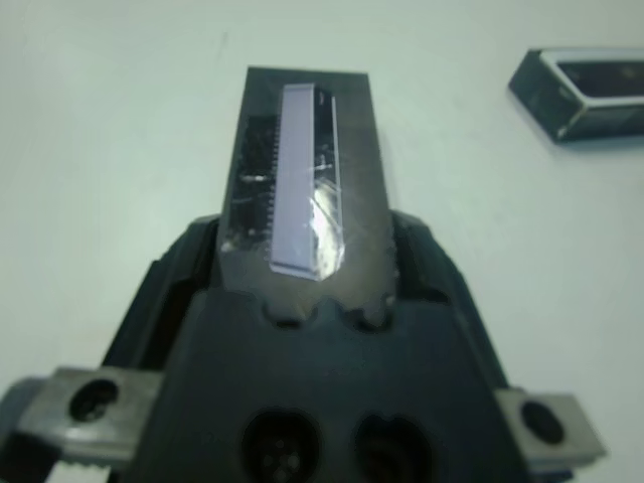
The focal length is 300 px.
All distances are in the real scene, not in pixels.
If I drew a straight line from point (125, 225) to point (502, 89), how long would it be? 0.251 m
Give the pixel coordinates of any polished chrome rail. No polished chrome rail visible
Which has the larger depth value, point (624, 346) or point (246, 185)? Point (624, 346)
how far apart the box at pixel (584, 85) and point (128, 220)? 0.262 m
